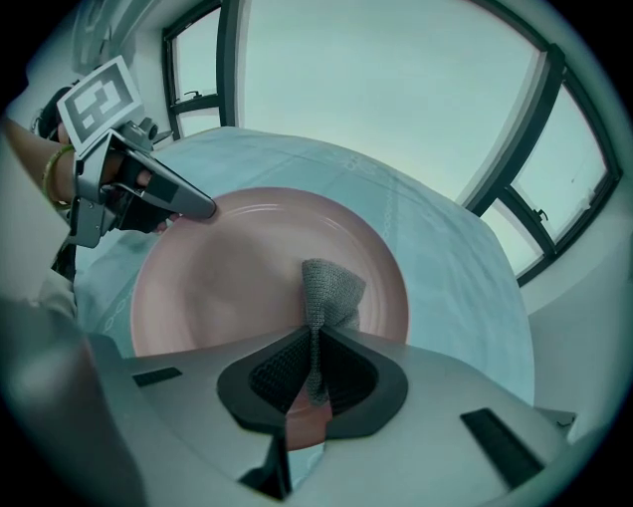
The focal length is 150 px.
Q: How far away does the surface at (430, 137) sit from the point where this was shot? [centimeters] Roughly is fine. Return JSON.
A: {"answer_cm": 52}
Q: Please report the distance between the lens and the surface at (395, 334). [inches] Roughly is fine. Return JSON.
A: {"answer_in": 4}
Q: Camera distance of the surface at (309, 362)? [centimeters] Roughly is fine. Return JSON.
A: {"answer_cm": 10}
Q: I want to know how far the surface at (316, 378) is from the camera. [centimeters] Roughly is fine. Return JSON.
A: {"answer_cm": 10}
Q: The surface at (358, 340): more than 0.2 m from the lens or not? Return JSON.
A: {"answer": false}
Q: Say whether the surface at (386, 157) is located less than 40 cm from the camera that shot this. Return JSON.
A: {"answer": false}
